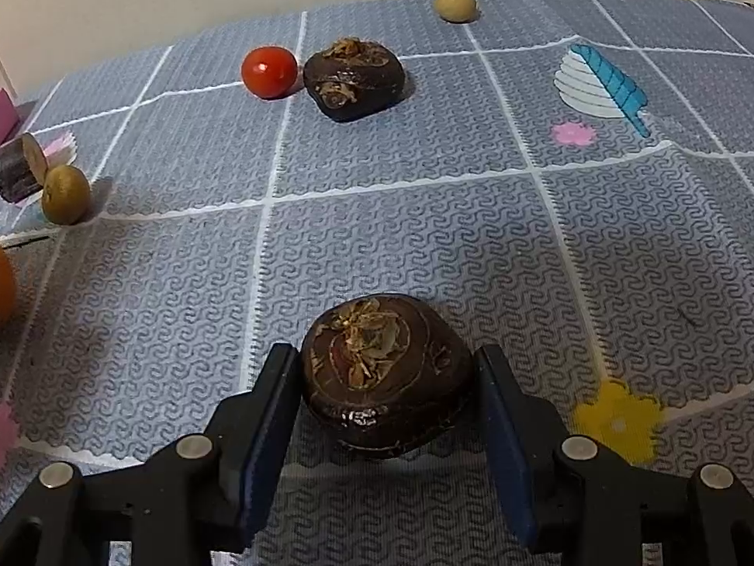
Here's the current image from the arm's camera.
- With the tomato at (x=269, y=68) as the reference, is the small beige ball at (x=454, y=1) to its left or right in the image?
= right
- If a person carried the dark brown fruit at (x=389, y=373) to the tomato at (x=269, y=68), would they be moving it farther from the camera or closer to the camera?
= farther
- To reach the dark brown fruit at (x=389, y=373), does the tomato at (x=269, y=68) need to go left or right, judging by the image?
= right
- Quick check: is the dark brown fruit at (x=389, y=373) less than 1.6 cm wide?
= no
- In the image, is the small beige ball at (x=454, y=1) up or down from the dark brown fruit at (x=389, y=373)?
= up
